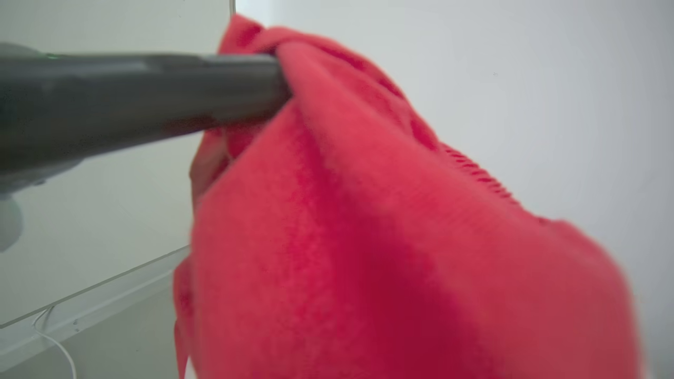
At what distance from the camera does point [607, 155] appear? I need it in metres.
0.401 m
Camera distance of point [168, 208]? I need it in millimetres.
671 mm
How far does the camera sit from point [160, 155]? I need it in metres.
0.618 m
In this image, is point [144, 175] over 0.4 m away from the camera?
yes
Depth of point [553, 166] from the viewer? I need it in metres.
0.455 m
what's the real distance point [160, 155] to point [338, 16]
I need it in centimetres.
55.7 cm
